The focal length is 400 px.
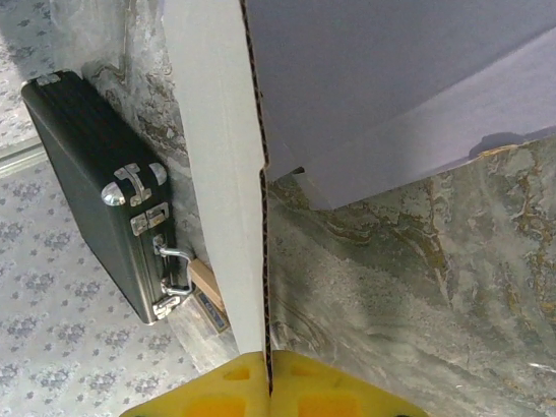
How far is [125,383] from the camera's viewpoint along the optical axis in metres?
0.774

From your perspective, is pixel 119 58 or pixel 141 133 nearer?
pixel 119 58

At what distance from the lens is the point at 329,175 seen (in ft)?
0.693

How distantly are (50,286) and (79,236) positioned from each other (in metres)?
0.112

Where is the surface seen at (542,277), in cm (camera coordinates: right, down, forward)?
(9.8, 2.5, 14.8)

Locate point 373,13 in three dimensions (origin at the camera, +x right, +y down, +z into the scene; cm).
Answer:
(3.5, -7.2, 15.0)

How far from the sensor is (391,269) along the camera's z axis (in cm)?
20.9

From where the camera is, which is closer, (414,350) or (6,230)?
(414,350)

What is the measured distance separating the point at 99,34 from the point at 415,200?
326 mm

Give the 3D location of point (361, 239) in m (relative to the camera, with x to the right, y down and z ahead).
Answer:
(0.045, 0.017, 0.216)

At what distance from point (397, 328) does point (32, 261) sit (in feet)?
2.502

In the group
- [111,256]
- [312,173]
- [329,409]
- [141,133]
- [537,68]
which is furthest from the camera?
[111,256]

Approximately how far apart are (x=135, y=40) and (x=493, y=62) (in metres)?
0.269

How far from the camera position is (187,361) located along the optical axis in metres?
0.834

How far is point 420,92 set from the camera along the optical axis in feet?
0.492

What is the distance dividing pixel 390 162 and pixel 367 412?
12.9 cm

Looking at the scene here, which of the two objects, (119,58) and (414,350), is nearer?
(414,350)

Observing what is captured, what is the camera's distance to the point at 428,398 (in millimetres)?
238

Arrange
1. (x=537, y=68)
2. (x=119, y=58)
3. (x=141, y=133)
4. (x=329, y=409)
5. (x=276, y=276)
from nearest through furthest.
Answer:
1. (x=329, y=409)
2. (x=537, y=68)
3. (x=276, y=276)
4. (x=119, y=58)
5. (x=141, y=133)

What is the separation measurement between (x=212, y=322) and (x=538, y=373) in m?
0.360

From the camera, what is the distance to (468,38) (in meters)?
0.129

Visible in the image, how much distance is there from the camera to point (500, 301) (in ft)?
0.546

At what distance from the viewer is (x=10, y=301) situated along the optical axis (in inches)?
28.48
